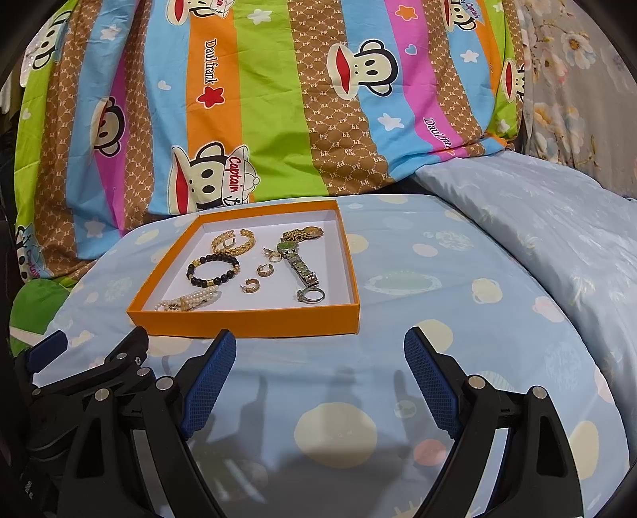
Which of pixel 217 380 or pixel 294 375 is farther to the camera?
pixel 294 375

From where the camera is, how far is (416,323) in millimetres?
186

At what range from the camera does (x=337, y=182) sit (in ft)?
1.63

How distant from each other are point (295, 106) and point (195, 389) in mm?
573

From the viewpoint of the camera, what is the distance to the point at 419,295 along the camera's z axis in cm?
21.2

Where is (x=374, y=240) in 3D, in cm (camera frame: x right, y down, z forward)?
(6.7, -3.4, 29.5)

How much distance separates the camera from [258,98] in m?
0.47

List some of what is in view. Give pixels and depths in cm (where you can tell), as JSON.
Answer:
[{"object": "black bead bracelet", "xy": [213, 270]}, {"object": "silver watch", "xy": [299, 263], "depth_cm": 25.2}, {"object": "pearl bracelet", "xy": [189, 300]}, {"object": "orange tray", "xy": [247, 323], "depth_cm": 17.4}, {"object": "gold cuff", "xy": [230, 240], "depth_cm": 32.3}, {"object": "pale blue pillow", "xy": [538, 223]}]

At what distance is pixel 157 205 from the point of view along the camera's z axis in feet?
1.52

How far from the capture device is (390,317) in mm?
194

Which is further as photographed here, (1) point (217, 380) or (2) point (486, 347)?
(2) point (486, 347)

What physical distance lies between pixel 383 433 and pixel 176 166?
593 mm

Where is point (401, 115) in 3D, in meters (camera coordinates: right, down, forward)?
(0.205, -0.383, 0.509)

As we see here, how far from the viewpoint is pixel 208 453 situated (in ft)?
0.36

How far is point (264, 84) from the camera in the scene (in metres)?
0.46

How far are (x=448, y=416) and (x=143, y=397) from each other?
99 mm

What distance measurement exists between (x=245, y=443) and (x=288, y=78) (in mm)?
664

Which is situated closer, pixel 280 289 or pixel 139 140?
pixel 280 289
